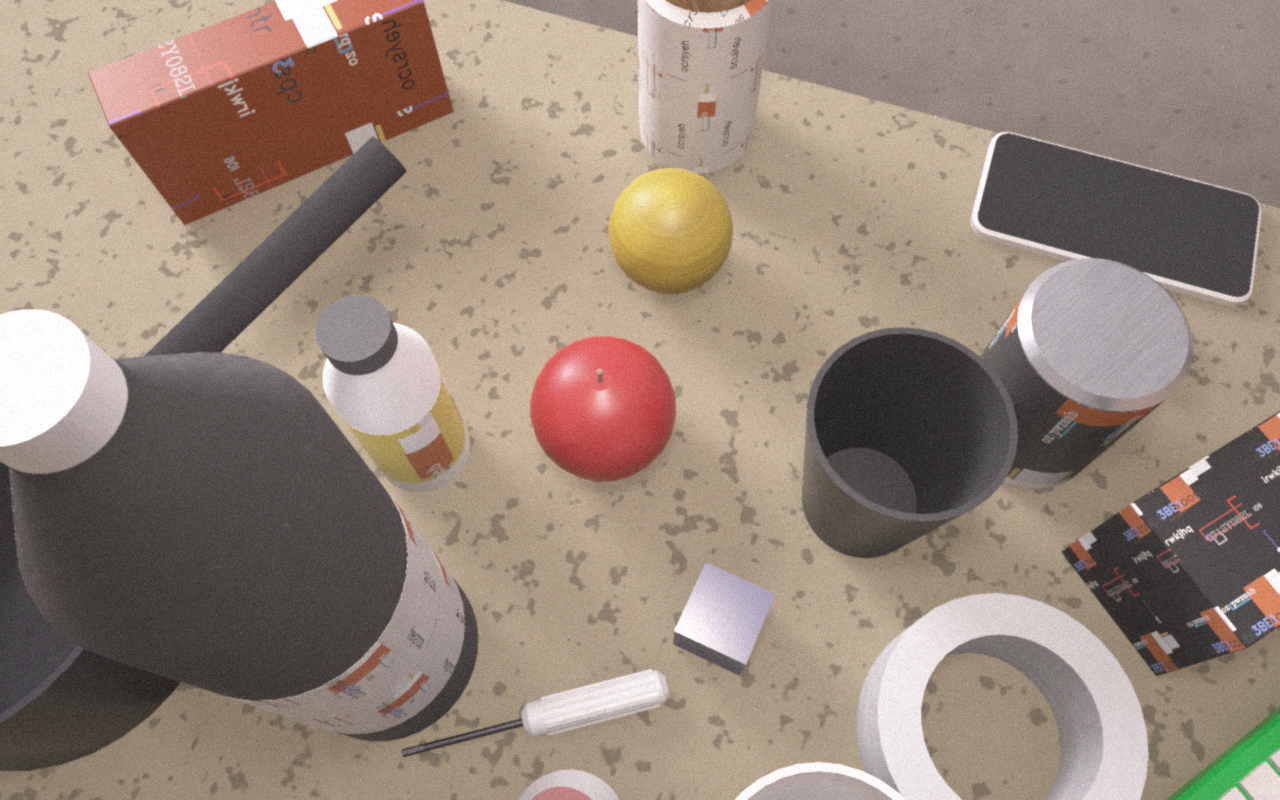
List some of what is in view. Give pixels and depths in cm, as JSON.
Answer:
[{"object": "phone", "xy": [1119, 217], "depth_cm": 56.8}, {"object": "ball", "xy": [670, 231], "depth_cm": 50.5}]

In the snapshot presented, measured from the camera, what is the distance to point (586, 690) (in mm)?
462

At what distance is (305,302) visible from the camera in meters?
0.56

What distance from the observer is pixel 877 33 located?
91.9 cm

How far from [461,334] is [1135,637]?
0.37 metres

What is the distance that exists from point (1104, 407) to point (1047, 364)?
1.13 inches

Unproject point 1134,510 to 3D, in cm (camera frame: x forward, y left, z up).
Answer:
(42.7, -21.1, -4.7)

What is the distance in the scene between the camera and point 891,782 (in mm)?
419

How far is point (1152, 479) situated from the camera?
1.689 feet

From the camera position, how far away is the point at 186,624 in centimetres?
24.7

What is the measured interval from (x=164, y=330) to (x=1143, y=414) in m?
0.50

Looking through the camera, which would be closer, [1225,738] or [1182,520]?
[1182,520]

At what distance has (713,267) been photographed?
1.718ft

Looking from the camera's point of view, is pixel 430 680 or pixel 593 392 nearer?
pixel 430 680

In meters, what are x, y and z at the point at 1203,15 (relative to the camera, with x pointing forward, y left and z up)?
(0.791, -0.446, 0.304)

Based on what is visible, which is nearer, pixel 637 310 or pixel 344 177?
pixel 344 177

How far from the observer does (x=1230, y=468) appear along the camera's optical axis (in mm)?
432

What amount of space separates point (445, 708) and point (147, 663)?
0.741ft
